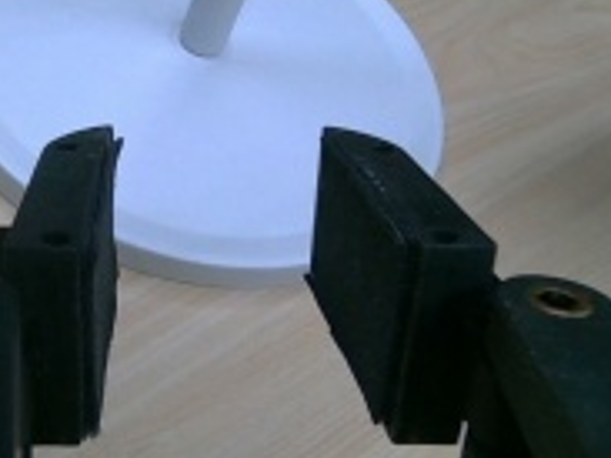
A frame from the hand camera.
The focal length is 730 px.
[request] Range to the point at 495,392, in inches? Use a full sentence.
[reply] In this image, the depth of the point at 495,392 is roughly 3.3 inches.
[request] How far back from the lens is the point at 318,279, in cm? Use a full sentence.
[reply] The z-distance from the camera to the point at 318,279 is 11.8 centimeters.
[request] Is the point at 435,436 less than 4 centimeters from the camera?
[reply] no
